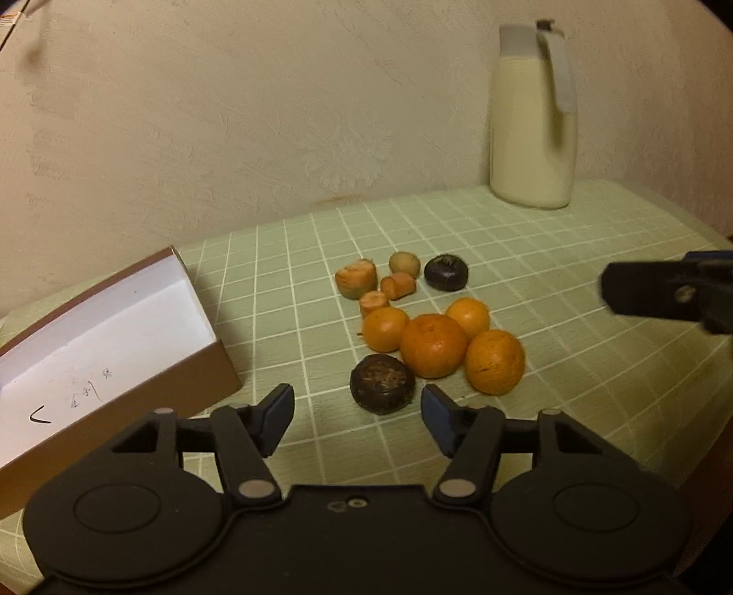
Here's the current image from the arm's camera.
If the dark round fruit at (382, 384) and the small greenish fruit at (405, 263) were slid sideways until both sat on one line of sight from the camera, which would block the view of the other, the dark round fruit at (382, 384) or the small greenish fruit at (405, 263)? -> the dark round fruit
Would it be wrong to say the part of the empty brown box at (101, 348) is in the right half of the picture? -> yes
